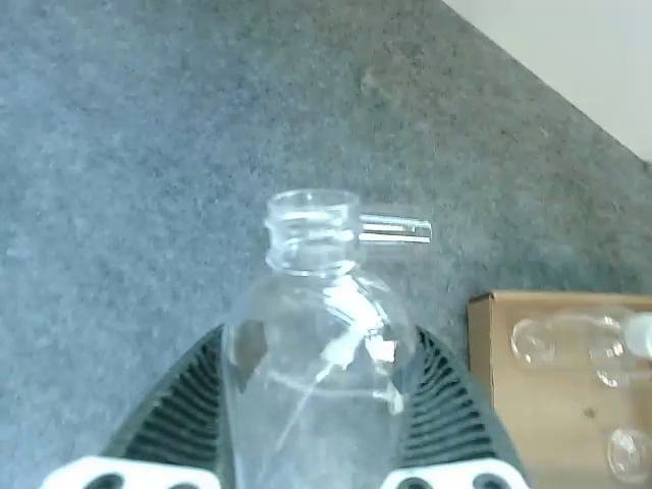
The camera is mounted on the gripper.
Give me the range from the camera to the spot at pixel (208, 373). Report lengths in inches. Digits only. 4.1
Give me the range from the camera to the spot at pixel (609, 406). Report lengths in inches. Digits only. 13.5
Give me the range from the camera to the spot at pixel (146, 156). Report lengths in inches. Digits only. 13.8
Give me the range from the camera to the spot at pixel (421, 200). Report lengths in inches. Digits only. 14.6
Give me the range from the camera to the spot at pixel (120, 401). Report lengths in inches. Digits only. 12.0
Give me the range from the camera to the spot at pixel (68, 281). Report lengths in inches. Digits only. 12.6
